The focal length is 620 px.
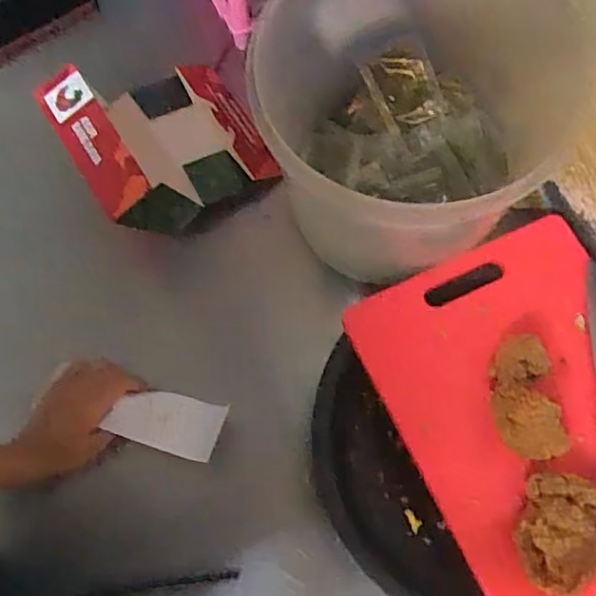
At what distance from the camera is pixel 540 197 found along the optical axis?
628mm

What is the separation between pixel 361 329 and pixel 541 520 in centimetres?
21.7

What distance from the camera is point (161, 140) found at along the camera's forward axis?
0.674 metres

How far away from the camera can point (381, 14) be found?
2.320ft

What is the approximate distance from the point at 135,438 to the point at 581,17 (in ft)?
1.813

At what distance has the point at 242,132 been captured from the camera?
71.0 centimetres

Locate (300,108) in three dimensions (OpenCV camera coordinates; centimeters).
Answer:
(0.3, -20.6, 67.9)

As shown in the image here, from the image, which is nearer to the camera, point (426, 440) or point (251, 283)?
point (426, 440)

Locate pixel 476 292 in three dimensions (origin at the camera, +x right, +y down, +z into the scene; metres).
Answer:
(0.169, -0.005, 0.588)

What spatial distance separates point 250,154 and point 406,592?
0.462 m

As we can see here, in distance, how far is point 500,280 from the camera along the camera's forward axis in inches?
23.46

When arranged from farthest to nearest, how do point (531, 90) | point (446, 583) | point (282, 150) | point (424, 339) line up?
point (531, 90) → point (424, 339) → point (446, 583) → point (282, 150)

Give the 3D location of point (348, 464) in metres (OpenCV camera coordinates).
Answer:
(0.047, 0.154, 0.575)

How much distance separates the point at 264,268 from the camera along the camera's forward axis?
0.692 metres

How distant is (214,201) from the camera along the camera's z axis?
681 mm

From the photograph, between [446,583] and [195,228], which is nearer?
[446,583]

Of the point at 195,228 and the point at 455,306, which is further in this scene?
the point at 195,228

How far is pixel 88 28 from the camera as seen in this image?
82.6cm

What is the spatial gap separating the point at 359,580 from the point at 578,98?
0.492 meters

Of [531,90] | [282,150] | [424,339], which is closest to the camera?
[282,150]

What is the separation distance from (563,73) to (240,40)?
0.352m

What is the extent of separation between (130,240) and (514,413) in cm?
42.8

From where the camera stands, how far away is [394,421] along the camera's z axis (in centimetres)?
57.6
